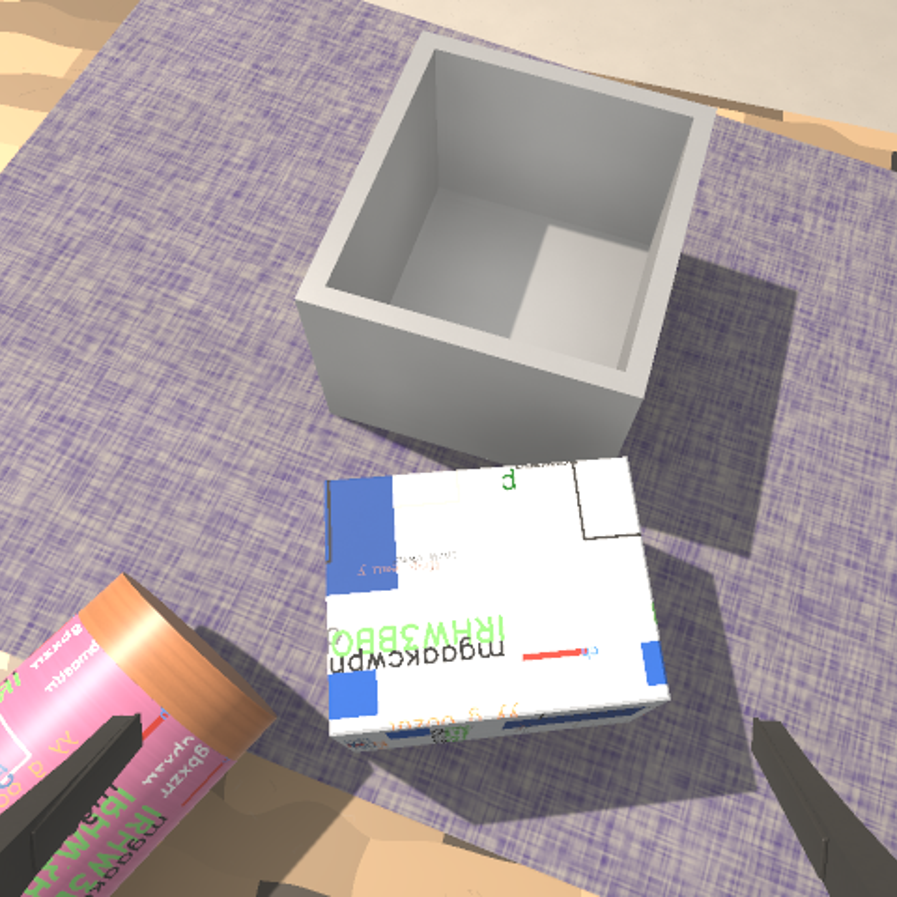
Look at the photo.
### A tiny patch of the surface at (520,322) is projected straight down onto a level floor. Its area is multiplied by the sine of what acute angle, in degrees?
90

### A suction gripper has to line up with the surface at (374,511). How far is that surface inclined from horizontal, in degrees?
0

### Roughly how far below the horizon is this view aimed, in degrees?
67

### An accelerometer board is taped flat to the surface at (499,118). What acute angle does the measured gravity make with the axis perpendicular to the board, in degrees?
90

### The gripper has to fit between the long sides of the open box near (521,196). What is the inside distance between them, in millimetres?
89

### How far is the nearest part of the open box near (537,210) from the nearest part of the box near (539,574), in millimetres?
11

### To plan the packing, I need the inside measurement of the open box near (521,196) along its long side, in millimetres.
99

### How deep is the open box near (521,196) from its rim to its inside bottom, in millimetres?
68

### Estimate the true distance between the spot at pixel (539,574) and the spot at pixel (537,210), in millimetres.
170

